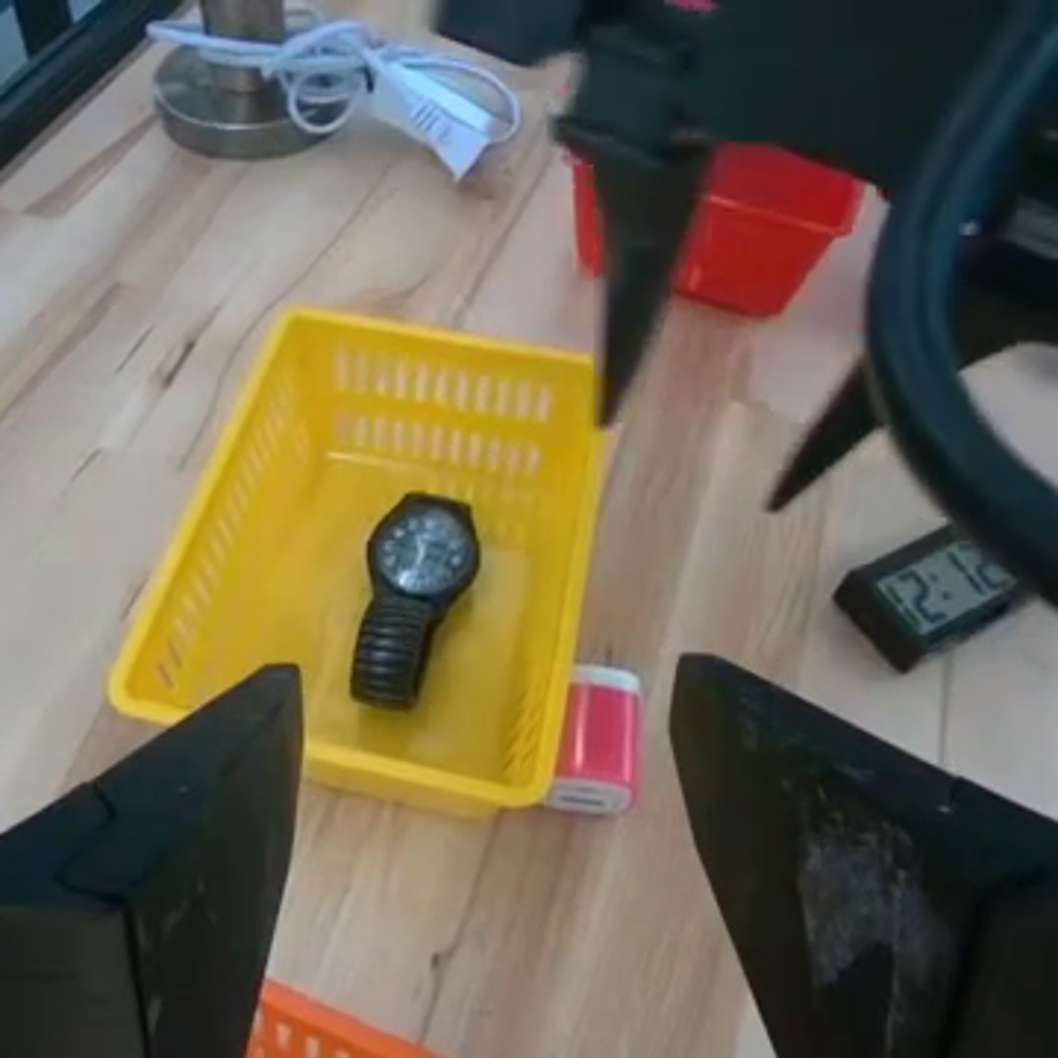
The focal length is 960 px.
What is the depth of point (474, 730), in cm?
29.4
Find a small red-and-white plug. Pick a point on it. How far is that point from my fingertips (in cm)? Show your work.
Where the fingertips would meet: pixel (500, 705), depth ≈ 11.0 cm
Small red-and-white plug: pixel (598, 733), depth ≈ 26.4 cm
Ahead = object depth − fingertip depth = 26.4 − 11.0 = 15.4 cm
Right of the fingertips ≈ 4.1 cm
Down from the fingertips ≈ 3.5 cm
Total distance = √(ahead² + right² + down²) = √(15.4² + 4.1² + 3.5²) = 16.3 cm
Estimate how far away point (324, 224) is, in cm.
43.9
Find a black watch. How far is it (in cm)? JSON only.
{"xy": [412, 589], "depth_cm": 30.3}
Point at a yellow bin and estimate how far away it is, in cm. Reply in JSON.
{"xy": [239, 559], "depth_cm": 29.8}
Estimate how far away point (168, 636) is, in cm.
25.8
